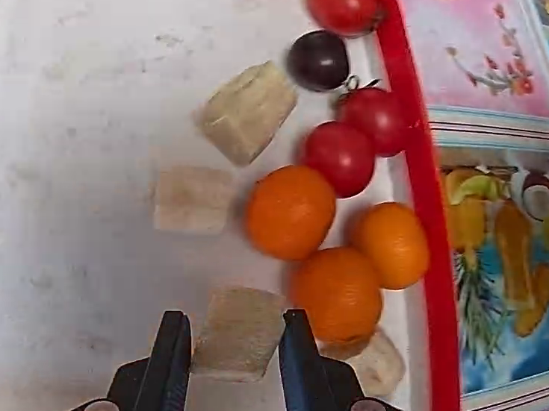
Q1. Can you confirm whether the pale cut chunk @ (245, 323) is narrower than 4 cm? Yes or no?
A1. yes

Q2. In the wrist camera's frame, what's the left/right, up/down and forward/back translation from the pale beige fruit chunk @ (195, 198) to the pale cut chunk @ (245, 323)? A rough figure will do.
A2. right: 2 cm, then down: 3 cm, then back: 5 cm

Q3. Can you confirm whether the pale beige fruit chunk @ (195, 198) is narrower than 1 cm? Yes or no?
A3. no

